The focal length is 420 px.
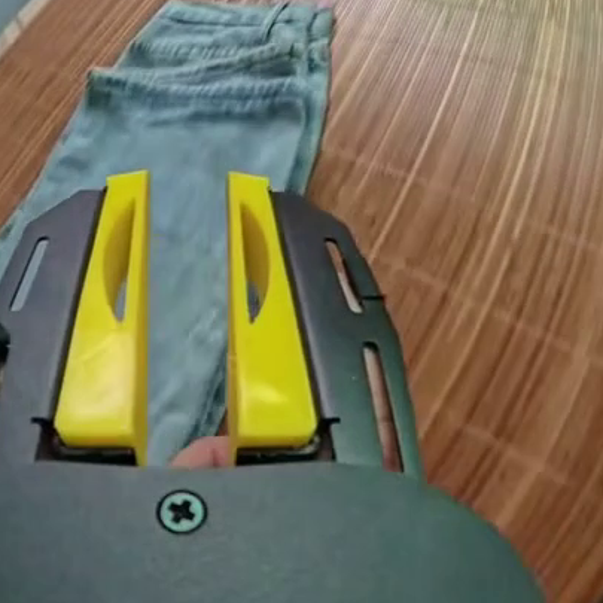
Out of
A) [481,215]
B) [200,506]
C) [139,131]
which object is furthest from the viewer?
[139,131]

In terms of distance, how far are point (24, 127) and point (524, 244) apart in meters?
0.63

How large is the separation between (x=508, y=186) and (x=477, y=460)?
0.578 ft

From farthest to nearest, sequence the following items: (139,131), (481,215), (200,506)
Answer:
(139,131), (481,215), (200,506)

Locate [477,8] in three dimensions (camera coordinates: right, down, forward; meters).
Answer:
(0.182, -0.253, 0.316)

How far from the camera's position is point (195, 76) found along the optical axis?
353 millimetres

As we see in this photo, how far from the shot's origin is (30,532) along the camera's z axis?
4.4cm

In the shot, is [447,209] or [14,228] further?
[14,228]

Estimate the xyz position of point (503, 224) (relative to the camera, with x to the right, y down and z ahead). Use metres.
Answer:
(0.139, -0.045, 0.271)

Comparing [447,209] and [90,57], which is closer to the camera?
[447,209]

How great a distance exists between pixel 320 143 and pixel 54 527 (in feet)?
1.08

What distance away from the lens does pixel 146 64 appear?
1.262ft

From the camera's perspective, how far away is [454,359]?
0.26 meters

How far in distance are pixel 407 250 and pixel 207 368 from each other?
164 millimetres

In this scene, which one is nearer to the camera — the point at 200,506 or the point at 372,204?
the point at 200,506

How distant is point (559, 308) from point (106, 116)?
44.2 centimetres

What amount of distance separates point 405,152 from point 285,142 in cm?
9.5

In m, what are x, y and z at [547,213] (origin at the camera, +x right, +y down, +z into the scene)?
(0.170, -0.049, 0.262)

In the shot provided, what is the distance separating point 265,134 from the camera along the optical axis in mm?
322

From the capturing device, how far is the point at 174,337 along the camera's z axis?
0.31 m

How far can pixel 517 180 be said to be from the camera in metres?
0.27

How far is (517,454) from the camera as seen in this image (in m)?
0.24

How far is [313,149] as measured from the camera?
318 millimetres
